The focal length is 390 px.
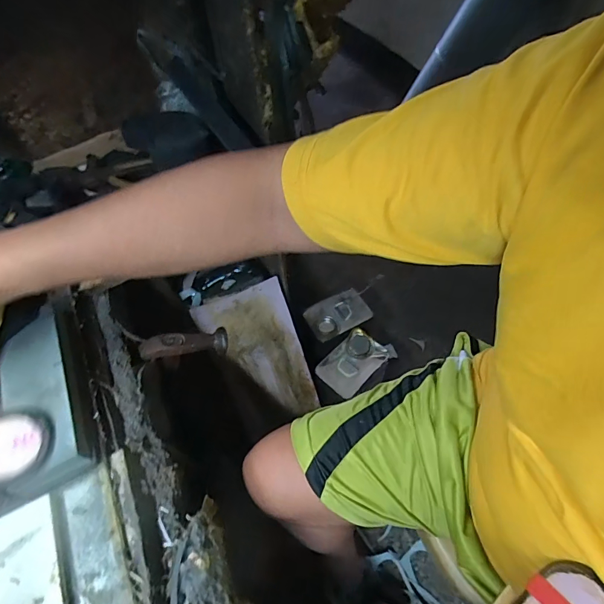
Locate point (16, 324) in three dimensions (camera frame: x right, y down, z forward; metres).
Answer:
(-0.301, 0.024, 0.412)

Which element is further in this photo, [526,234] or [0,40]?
[0,40]

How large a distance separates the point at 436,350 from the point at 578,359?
0.945 m

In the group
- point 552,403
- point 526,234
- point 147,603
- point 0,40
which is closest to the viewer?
point 526,234

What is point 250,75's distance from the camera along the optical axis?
0.426 m

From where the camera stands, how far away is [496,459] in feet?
1.222

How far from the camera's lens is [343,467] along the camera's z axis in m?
0.473

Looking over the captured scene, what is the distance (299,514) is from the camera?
1.612 ft

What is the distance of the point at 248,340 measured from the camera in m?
0.779

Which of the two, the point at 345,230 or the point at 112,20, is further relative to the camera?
the point at 112,20

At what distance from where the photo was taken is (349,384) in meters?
0.877

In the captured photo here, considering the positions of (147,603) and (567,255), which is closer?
(567,255)

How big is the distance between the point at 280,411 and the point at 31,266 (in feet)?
2.231

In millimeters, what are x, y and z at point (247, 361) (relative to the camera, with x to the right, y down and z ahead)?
(-112, 122, 801)

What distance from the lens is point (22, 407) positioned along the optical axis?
1.189ft

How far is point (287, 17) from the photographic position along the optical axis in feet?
1.286

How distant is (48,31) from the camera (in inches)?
21.06

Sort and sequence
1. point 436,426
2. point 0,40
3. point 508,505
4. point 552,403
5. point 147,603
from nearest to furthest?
point 552,403 < point 147,603 < point 508,505 < point 436,426 < point 0,40

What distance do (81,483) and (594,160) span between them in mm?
436

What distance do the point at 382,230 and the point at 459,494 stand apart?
0.333m

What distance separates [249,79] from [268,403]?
2.165 feet

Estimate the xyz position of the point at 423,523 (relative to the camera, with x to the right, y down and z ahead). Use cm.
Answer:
(15.3, 27.9, 49.0)

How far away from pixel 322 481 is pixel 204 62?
2.065ft
